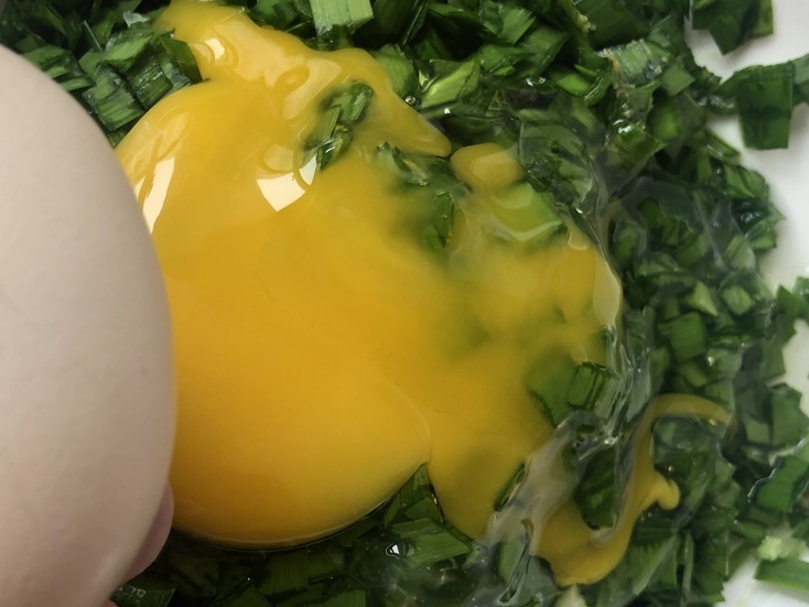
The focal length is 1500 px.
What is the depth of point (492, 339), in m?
0.157
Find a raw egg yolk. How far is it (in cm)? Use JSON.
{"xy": [360, 302], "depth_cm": 15.3}
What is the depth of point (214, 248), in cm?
15.2
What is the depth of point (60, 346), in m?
0.111
